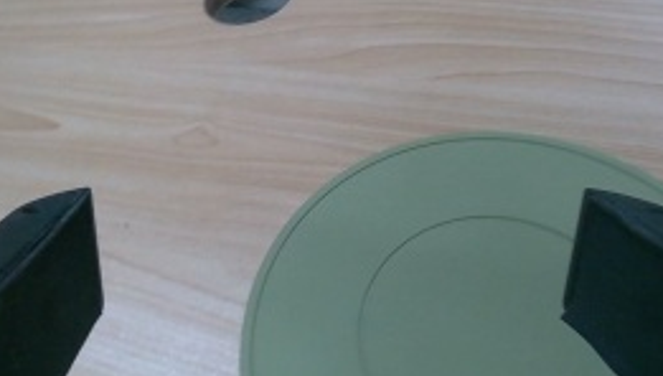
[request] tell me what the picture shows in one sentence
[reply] a round green plate lies on a light wood-grain surface between two dark gripper fingers, with part of a small dark rounded thing at the top edge.
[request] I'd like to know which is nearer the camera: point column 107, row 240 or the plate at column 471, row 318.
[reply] Closer: the plate at column 471, row 318
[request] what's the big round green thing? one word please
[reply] plate
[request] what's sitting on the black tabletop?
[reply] the tabletop is pale wood-grain, not black
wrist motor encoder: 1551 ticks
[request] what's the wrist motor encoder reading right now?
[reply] 1551 ticks
